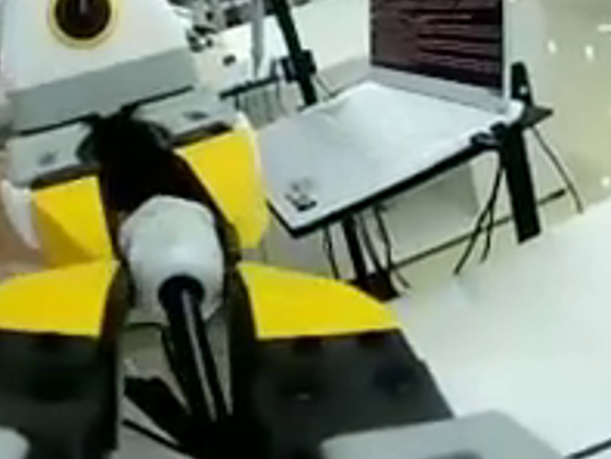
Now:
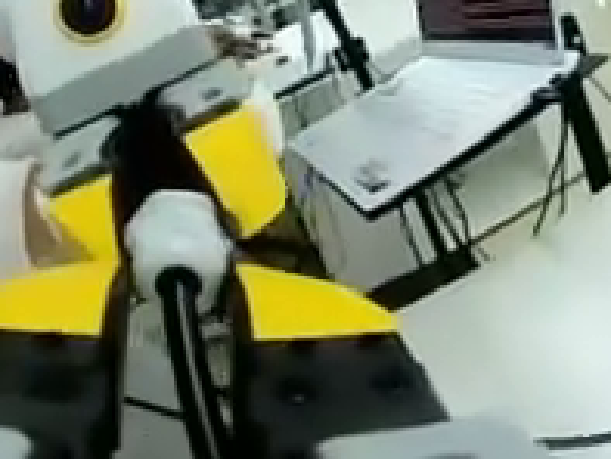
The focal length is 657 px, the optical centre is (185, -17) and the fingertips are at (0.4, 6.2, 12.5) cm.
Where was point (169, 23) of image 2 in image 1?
[161, 40]
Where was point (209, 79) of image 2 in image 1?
[195, 101]
